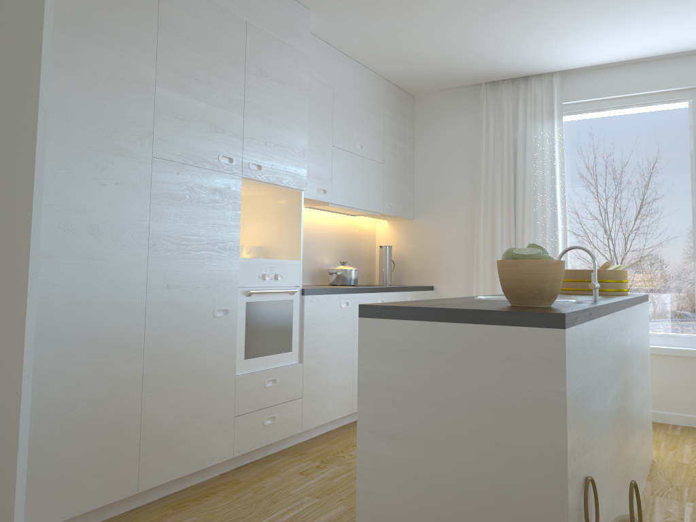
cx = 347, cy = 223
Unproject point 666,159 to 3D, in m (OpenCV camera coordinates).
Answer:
(2.42, -0.48, 4.57)

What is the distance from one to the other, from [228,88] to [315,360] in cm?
172

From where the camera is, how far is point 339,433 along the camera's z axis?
12.9 feet

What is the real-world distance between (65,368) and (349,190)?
8.63 ft

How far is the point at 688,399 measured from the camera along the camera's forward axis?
169 inches

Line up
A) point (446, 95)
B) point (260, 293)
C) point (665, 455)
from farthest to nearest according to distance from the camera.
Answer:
point (446, 95), point (665, 455), point (260, 293)

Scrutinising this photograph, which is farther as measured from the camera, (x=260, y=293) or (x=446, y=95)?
(x=446, y=95)

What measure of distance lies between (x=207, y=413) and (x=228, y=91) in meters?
1.62

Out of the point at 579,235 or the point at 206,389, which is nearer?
the point at 206,389

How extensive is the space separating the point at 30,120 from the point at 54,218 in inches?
45.5

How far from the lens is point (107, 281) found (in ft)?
8.08

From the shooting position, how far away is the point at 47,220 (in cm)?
225

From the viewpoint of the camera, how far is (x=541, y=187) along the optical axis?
487 cm

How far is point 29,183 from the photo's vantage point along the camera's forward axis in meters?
1.21

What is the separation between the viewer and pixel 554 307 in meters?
1.79

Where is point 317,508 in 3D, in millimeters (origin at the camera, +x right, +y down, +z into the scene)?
(-134, 1270, 2674)

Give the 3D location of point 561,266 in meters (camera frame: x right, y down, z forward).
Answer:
(0.65, 0.13, 1.82)

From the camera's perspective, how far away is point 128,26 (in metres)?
2.59

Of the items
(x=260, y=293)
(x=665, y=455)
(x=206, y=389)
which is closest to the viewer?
(x=206, y=389)

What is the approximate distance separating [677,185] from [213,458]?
149 inches

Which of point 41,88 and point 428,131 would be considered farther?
point 428,131

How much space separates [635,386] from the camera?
9.21ft

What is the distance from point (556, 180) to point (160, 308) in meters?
3.37
